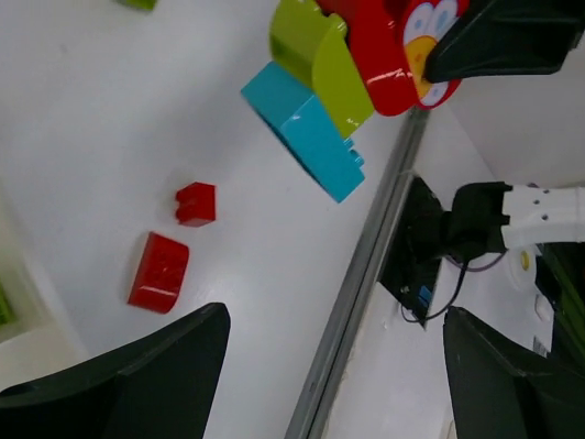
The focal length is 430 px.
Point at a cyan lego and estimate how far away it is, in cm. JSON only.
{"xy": [291, 109], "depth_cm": 16.6}
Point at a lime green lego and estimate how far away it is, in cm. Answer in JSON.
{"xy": [308, 44], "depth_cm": 15.6}
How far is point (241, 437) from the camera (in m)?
0.40
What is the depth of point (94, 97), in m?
0.34
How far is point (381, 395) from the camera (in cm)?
53.8
